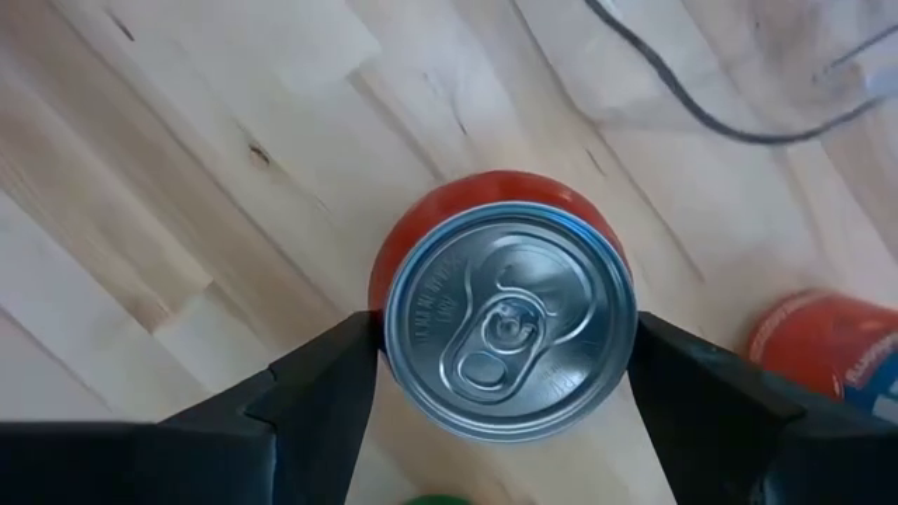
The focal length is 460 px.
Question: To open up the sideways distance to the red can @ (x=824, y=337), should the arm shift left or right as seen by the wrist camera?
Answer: Left.

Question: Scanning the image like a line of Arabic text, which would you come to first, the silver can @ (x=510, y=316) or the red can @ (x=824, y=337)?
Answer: The red can.

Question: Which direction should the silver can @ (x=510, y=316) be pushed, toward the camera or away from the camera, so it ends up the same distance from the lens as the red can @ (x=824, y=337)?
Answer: Away from the camera.

